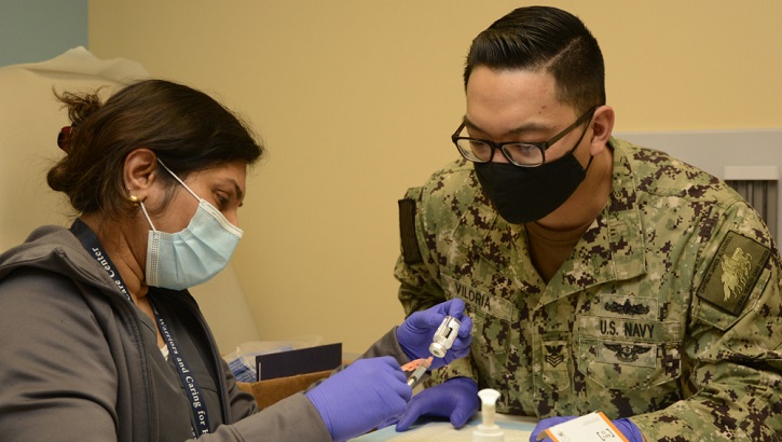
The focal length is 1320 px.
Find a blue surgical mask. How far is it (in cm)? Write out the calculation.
Location: (190, 248)
Opposite edges: (147, 282), (227, 219)
Size in pixels = √((227 - 147)² + (282 - 219)²) = 102 px
True size ≈ 10.3 cm
Depth = focal length × true size / size in pixels = 1320 × 10.3 / 102 = 133.3 cm
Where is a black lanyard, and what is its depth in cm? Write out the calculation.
Location: (165, 332)
Opposite edges: (77, 218), (208, 431)
Size in pixels = √((208 - 77)² + (431 - 218)²) = 250 px
True size ≈ 24.9 cm
Depth = focal length × true size / size in pixels = 1320 × 24.9 / 250 = 131.5 cm
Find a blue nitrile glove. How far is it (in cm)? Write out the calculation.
Location: (443, 403)
Opposite edges: (399, 418), (477, 392)
Size in pixels = √((477 - 399)² + (418 - 392)²) = 82 px
True size ≈ 8.9 cm
Depth = focal length × true size / size in pixels = 1320 × 8.9 / 82 = 143.3 cm
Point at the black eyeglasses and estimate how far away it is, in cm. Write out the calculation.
Location: (511, 147)
Opposite edges: (458, 152), (591, 116)
Size in pixels = √((591 - 458)² + (152 - 116)²) = 138 px
True size ≈ 14.3 cm
Depth = focal length × true size / size in pixels = 1320 × 14.3 / 138 = 136.8 cm
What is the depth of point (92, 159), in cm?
131.1
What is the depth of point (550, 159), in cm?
137.2
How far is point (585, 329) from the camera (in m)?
1.439
